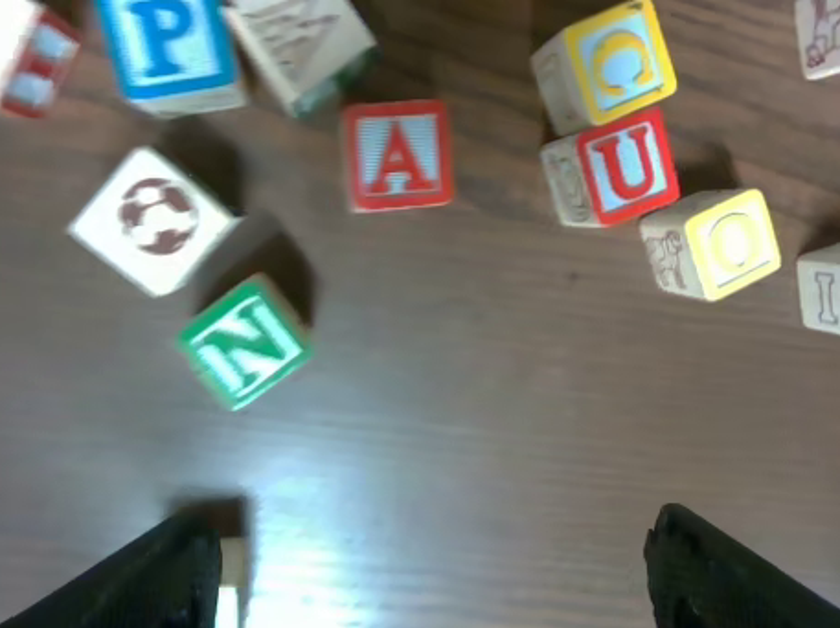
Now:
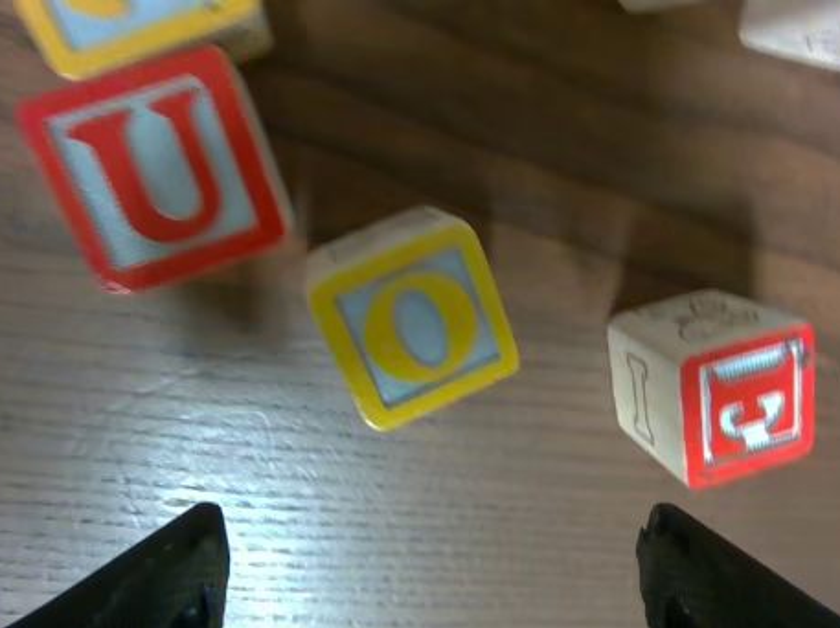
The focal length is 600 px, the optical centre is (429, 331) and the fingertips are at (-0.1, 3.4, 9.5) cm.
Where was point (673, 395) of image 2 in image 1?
out of view
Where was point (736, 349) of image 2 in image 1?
out of view
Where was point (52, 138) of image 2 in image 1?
[586, 151]
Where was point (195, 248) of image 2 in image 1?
[639, 202]
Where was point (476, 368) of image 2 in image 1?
[759, 267]
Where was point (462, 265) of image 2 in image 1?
[756, 212]
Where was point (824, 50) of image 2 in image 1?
out of view
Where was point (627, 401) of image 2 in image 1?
[813, 304]
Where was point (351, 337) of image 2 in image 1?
[704, 249]
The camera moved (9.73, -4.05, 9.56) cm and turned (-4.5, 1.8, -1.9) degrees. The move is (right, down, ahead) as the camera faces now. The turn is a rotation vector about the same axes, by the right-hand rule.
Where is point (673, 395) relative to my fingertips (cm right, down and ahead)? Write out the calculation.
Match in image 1: out of view, so can't triangulate
Estimated depth ≈ 11.8 cm
Right of the camera = (x − centre x) × depth ÷ focal length = (673 − 429) × 11.8 ÷ 600 = 4.8 cm
Down from the camera = (y − centre y) × depth ÷ focal length = (395 − 331) × 11.8 ÷ 600 = 1.3 cm
From the fingertips = (right, down, depth) − fingertips = (4.8, 1.3, 11.8) − (-0.1, 3.4, 9.5) = (4.9, -2.1, 2.3) cm
Between the fingers? no
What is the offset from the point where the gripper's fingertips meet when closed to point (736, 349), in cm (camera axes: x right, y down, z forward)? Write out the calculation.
Match in image 1: out of view, so can't triangulate
Estimated depth ≈ 11.4 cm
Right of the camera = (x − centre x) × depth ÷ focal length = (736 − 429) × 11.4 ÷ 600 = 5.8 cm
Down from the camera = (y − centre y) × depth ÷ focal length = (349 − 331) × 11.4 ÷ 600 = 0.3 cm
From the fingertips = (right, down, depth) − fingertips = (5.8, 0.3, 11.4) − (-0.1, 3.4, 9.5) = (5.9, -3.1, 1.9) cm
Between the fingers? no
